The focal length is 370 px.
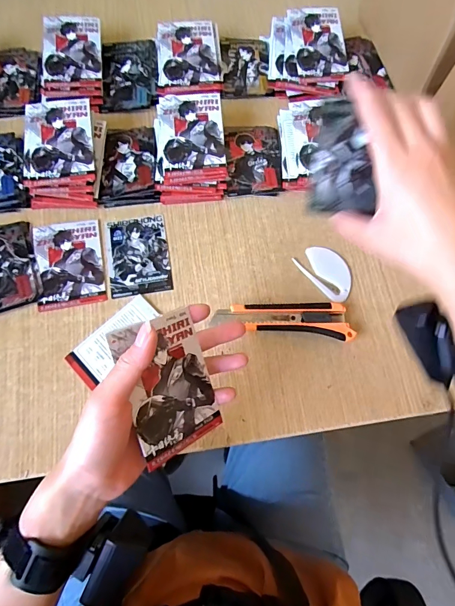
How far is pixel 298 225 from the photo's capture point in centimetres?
45.2

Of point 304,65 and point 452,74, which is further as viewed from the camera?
point 304,65

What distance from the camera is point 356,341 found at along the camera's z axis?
40.8 centimetres

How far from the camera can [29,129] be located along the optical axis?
0.447 meters

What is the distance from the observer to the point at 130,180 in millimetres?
458

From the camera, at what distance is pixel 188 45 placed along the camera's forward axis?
51.3 centimetres

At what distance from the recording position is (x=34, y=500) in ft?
0.844

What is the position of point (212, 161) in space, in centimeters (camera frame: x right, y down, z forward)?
(-1.8, -17.1, 44.9)

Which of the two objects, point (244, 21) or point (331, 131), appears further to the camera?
point (244, 21)

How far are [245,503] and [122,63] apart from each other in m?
0.644

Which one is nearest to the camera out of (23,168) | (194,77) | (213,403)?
(213,403)

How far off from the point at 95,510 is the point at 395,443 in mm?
958

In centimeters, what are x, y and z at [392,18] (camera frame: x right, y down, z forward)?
(24.7, -42.8, 56.0)

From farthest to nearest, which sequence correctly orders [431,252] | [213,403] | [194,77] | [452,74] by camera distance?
[194,77], [452,74], [213,403], [431,252]

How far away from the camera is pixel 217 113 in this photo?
0.460 m

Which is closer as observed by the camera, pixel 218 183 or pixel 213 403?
pixel 213 403

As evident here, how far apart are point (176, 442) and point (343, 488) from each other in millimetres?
946

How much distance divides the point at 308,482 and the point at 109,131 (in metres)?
0.560

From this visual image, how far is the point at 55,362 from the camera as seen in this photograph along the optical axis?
15.39 inches

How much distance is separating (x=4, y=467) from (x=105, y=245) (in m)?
0.250

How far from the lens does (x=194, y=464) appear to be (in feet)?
3.445

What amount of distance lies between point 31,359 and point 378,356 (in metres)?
0.371

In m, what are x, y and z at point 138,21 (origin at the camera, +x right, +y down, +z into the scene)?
(-0.133, -0.422, 0.560)
